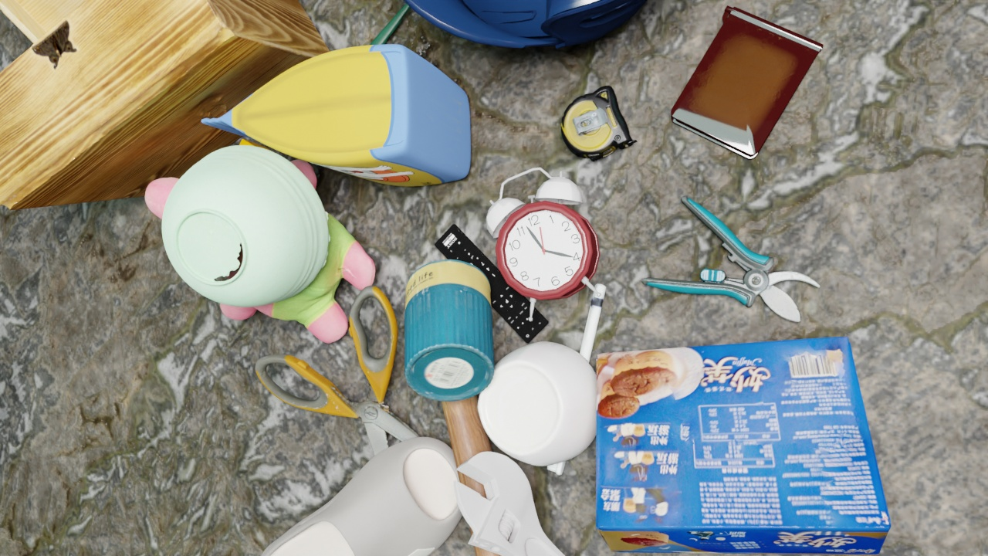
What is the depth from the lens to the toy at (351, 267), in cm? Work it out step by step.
Edges: (149, 184), (343, 335)
Actual span across the view ≈ 25.0 cm
Span in pixels = sqrt((343 - 149)^2 + (335 - 184)^2) = 246 px
Focal length ≈ 710 px
Depth = focal length * actual span / span in pixels = 710 * 25.0 / 246 = 72.2 cm
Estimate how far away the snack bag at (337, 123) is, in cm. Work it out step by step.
Edges: (232, 108), (467, 174)
Actual span across the view ≈ 23.4 cm
Span in pixels = sqrt((467 - 232)^2 + (174 - 108)^2) = 244 px
Depth = focal length * actual span / span in pixels = 710 * 23.4 / 244 = 68.1 cm
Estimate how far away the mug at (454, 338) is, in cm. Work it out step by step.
Edges: (446, 259), (449, 401)
Actual span across the view ≈ 13.2 cm
Span in pixels = sqrt((449 - 446)^2 + (401 - 259)^2) = 142 px
Depth = focal length * actual span / span in pixels = 710 * 13.2 / 142 = 66.0 cm
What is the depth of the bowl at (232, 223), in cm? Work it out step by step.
Edges: (161, 225), (328, 225)
Actual span across the view ≈ 14.8 cm
Span in pixels = 328 - 161 = 167 px
Depth = focal length * actual span / span in pixels = 710 * 14.8 / 167 = 62.9 cm
